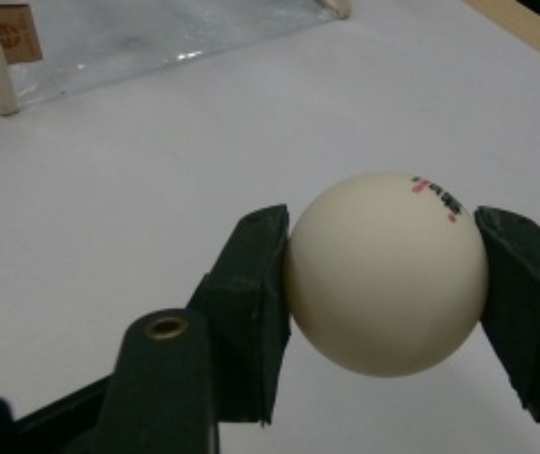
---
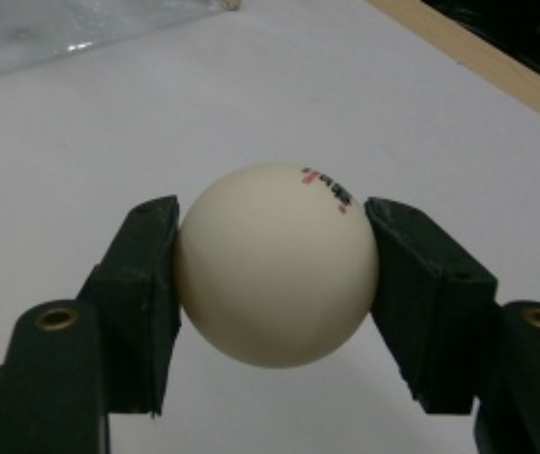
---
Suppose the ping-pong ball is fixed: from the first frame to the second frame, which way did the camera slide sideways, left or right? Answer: right
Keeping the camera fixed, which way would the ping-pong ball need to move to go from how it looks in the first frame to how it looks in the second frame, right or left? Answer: left
